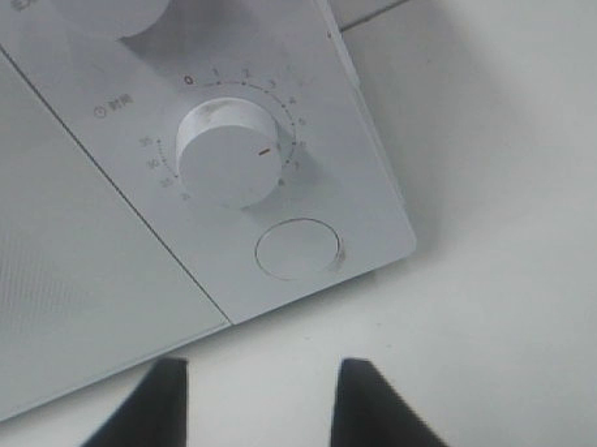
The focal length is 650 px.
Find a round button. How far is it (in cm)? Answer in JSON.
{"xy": [300, 248], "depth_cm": 26.4}
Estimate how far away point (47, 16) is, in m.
0.197
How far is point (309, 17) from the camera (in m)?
0.203
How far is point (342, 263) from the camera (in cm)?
27.3
